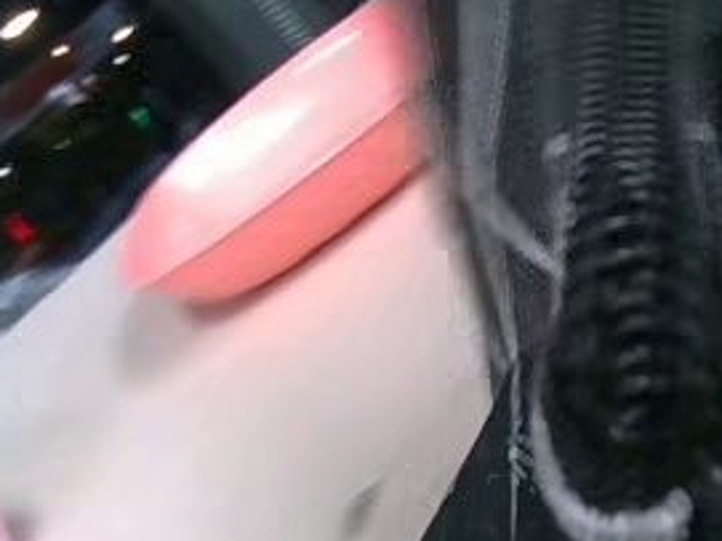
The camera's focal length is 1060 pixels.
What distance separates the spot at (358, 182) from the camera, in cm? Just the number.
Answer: 37.9
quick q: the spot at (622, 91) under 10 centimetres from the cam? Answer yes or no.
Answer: Yes.
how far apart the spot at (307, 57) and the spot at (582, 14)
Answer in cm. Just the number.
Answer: 42.7
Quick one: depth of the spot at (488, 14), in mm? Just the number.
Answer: 86
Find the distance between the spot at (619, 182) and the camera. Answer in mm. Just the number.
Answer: 58
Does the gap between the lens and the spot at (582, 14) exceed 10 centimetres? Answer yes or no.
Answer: No.
